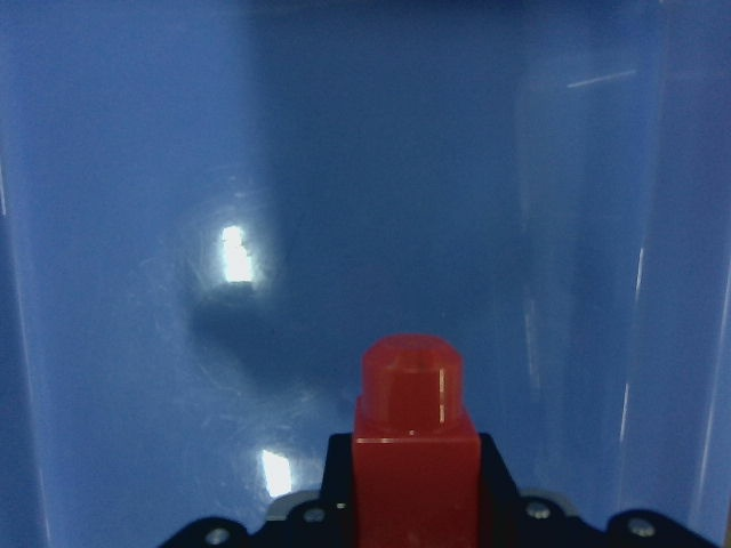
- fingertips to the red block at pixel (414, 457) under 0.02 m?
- no
